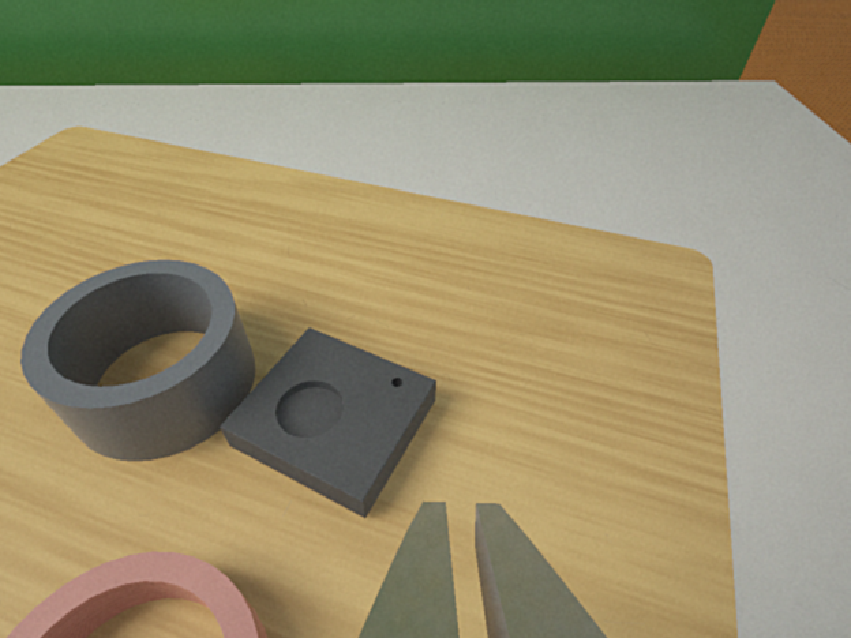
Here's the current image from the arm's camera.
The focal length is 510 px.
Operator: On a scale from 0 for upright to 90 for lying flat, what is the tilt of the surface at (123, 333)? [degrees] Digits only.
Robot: 0
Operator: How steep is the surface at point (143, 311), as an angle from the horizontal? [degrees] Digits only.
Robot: 90
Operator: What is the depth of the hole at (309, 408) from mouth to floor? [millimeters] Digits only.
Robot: 6
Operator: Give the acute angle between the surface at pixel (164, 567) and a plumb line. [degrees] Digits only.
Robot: 90
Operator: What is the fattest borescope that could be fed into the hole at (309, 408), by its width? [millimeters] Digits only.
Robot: 34
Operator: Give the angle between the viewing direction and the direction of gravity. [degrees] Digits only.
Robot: 43
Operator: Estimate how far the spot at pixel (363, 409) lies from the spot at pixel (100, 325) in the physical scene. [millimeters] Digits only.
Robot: 156
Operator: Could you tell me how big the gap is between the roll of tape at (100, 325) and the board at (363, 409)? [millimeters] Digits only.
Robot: 10
